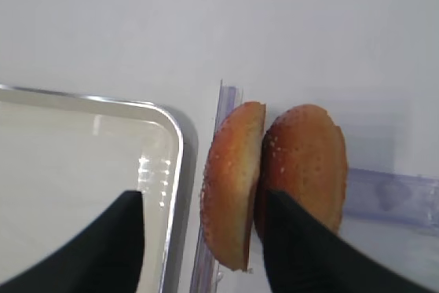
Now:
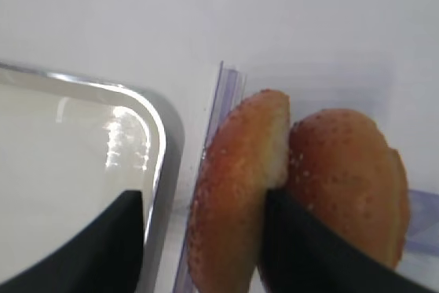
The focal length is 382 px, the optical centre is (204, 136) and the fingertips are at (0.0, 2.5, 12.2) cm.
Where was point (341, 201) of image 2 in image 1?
[300, 173]
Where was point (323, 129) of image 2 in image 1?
[289, 122]
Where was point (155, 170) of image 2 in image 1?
[176, 168]
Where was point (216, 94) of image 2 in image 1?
[218, 107]
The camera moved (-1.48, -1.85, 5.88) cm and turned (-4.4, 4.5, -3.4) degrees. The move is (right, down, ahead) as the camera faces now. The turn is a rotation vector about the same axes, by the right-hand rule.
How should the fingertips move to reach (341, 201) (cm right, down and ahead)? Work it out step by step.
In image 1: (300, 173)
Lens distortion: small
Corrected for the turn = (300, 173) rotated by (4.4, -4.5, 3.4) degrees = (267, 148)
Parallax in x = 267 − 341 = -74 px
Pixels from centre = 267 − 204 = 63 px
Depth = (focal length × move right − pixels from centre × move ahead) / parallax = (382 × (-1.48) − 63 × 5.88) / (-74) = (-565.36 − 370.44) / (-74) = -935.8 / (-74) = 12.6 cm
Right of the camera = (x − centre x) × depth / focal length = (341 − 204) × 12.6 / 382 = 4.5 cm
Down from the camera = (y − centre y) × depth / focal length = (201 − 136) × 12.6 / 382 = 2.1 cm
Offset = (right, down, depth) − fingertips = (4.5, 2.1, 12.6) − (0.0, 2.5, 12.2) = (4.5, -0.4, 0.4) cm
Between the fingers? maybe
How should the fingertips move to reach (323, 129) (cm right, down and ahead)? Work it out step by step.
In image 1: (289, 122)
Lens distortion: small
Corrected for the turn = (289, 122) rotated by (4.4, -4.5, 3.4) degrees = (260, 97)
Parallax in x = 260 − 323 = -63 px
Pixels from centre = 260 − 204 = 56 px
Depth = (focal length × move right − pixels from centre × move ahead) / parallax = (382 × (-1.48) − 56 × 5.88) / (-63) = (-565.36 − 329.28) / (-63) = -894.64 / (-63) = 14.2 cm
Right of the camera = (x − centre x) × depth / focal length = (323 − 204) × 14.2 / 382 = 4.4 cm
Down from the camera = (y − centre y) × depth / focal length = (129 − 136) × 14.2 / 382 = -0.3 cm
Offset = (right, down, depth) − fingertips = (4.4, -0.3, 14.2) − (0.0, 2.5, 12.2) = (4.4, -2.8, 2.0) cm
Between the fingers? no
